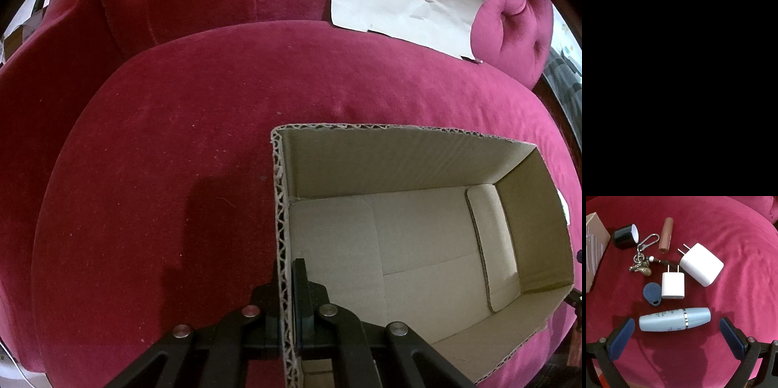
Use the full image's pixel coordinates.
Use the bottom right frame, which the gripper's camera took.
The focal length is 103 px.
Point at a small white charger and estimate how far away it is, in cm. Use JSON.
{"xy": [673, 285], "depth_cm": 12.4}
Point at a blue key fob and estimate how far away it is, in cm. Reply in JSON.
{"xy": [652, 291], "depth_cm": 14.1}
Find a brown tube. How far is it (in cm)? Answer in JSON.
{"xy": [666, 235], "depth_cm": 15.2}
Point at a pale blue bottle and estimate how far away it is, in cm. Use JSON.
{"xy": [674, 320], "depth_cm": 11.6}
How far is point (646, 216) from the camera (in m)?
0.176
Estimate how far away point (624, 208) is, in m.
0.182
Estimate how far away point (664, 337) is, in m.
0.133
